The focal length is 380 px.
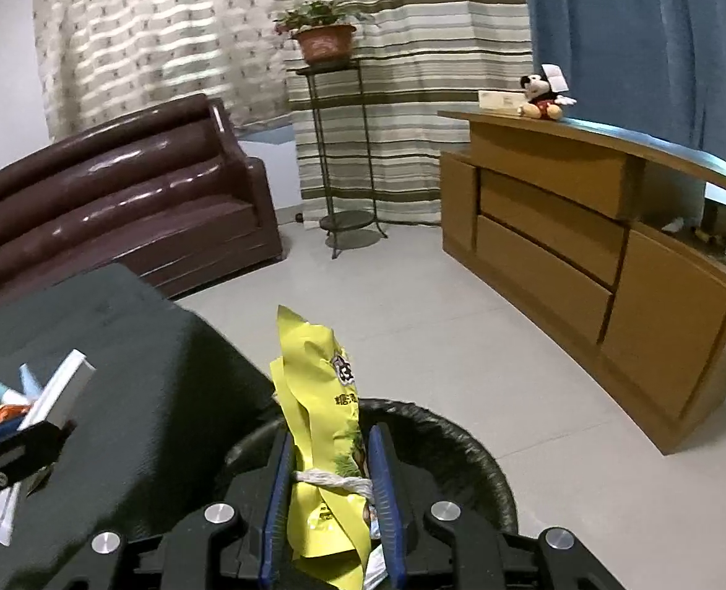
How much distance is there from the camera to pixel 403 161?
184.7 cm

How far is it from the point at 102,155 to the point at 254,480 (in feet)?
7.233

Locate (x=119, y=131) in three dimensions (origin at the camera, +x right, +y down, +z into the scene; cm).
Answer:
(-127.1, -94.1, 160.1)

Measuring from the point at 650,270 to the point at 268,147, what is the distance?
6.535ft

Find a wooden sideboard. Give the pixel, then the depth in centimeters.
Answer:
(604, 251), 78.3 centimeters

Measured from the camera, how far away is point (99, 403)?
20.2 centimetres

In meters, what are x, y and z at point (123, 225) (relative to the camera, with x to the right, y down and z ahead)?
(-1.214, -0.402, 1.649)

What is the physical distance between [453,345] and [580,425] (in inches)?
18.31

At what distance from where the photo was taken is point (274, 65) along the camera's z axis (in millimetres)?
1823

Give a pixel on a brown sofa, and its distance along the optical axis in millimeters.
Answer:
[109,208], 1597 millimeters

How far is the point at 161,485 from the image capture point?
165 millimetres

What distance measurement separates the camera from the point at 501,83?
1481mm

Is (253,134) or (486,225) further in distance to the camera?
(253,134)

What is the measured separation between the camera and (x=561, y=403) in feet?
2.847

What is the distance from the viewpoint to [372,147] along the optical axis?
6.011ft

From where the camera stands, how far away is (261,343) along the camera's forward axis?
1.243m

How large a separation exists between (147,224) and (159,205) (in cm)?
17.7

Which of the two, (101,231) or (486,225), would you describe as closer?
(486,225)

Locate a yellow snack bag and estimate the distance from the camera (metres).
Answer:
(319, 420), 0.102 metres

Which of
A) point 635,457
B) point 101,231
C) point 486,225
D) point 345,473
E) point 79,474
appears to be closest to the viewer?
point 345,473

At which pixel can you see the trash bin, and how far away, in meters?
(474, 463), 0.257 meters

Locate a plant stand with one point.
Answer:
(338, 158)
